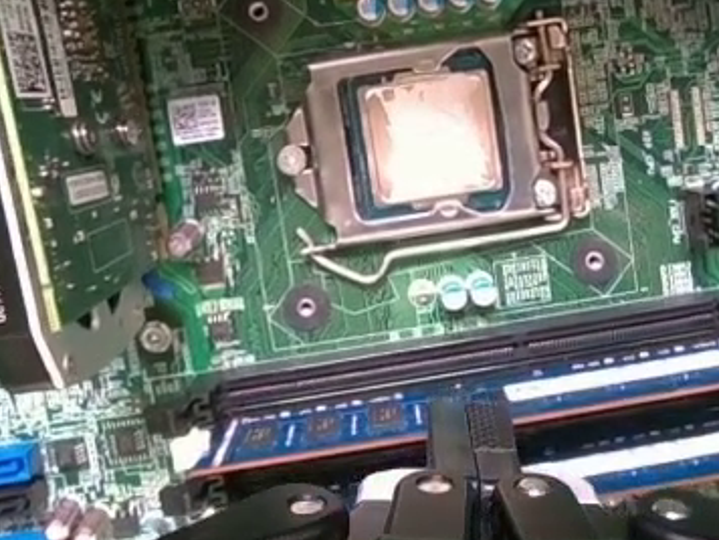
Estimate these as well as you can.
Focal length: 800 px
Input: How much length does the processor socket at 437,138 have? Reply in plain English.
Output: I'd guess 73 millimetres.
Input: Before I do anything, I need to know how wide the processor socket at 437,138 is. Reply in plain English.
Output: Close to 51 millimetres.
